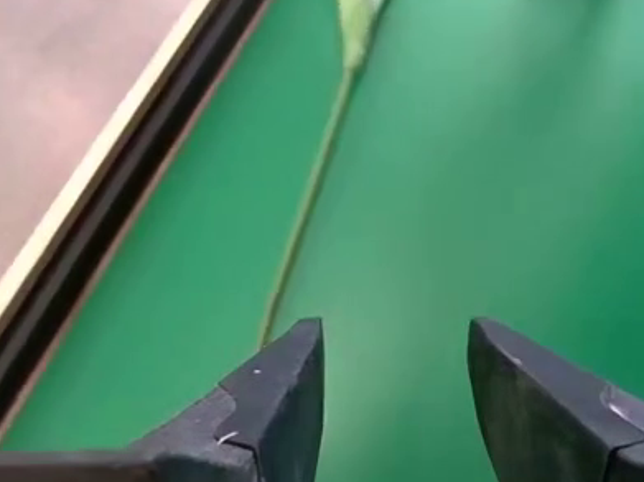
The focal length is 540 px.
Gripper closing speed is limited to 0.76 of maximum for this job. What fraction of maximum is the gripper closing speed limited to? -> The gripper closing speed is limited to 0.76 of maximum.
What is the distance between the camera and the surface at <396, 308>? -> 27.2 centimetres.
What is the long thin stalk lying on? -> a green surface
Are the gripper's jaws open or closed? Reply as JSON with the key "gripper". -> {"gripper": "open"}
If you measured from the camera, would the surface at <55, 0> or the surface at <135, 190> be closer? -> The surface at <135, 190>.
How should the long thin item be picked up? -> gently, with a light pinch
